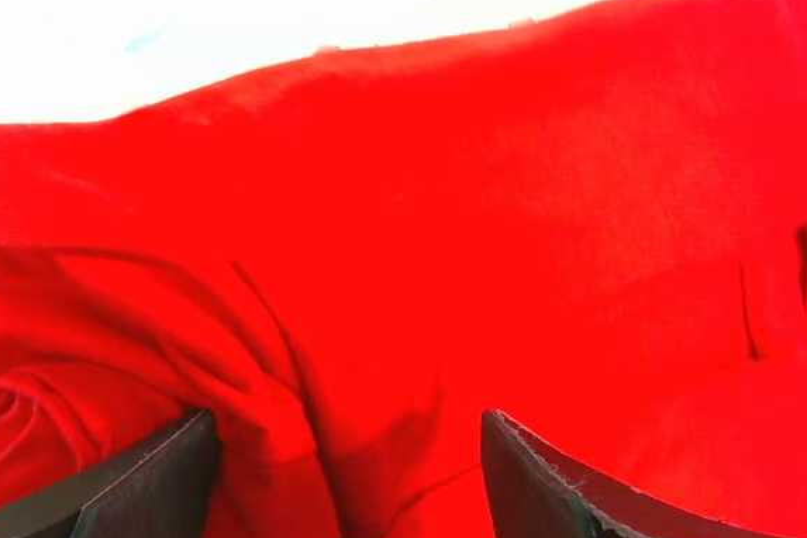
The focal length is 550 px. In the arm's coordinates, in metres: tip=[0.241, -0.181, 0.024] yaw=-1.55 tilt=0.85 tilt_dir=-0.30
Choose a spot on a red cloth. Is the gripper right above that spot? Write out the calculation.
Red cloth: pixel (351, 251)
Going straight down, the gripper lands at: (343, 420)
Offset right in the picture ≈ 0.007 m
Offset up in the picture ≈ 0.048 m
Picture right, in the arm's axes = (cos(yaw), sin(yaw)) = (cos(-1.55), sin(-1.55)) = (0.021, -1.000)
Picture up, in the arm's axes = (-sin(yaw), cos(yaw)) = (1.000, 0.021)
Move = offset right × picture right + offset up × picture up = 0.007 × (0.021, -1.000) + 0.048 × (1.000, 0.021) = (0.048, -0.006) m
New position = tip + move = (0.241, -0.181) + (0.048, -0.006) = (0.289, -0.187) m
Length of the move = √(0.048² + (-0.006)²) = 0.048 m
Lined up (within 0.02 m)? 0.048 ≥ 0.02, so no
